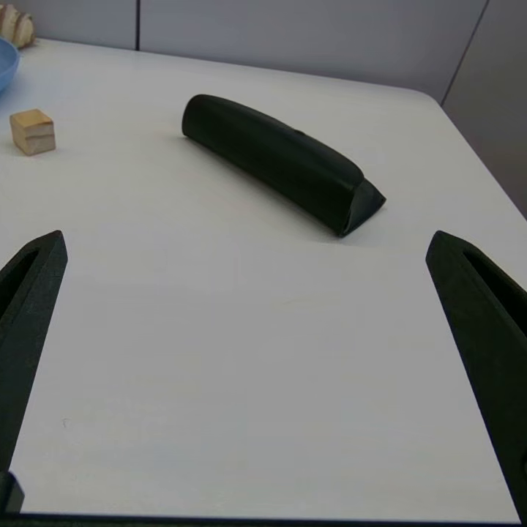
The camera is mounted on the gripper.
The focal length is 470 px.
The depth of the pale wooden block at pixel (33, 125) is 37 centimetres.
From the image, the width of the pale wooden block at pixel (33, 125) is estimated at 3 centimetres.
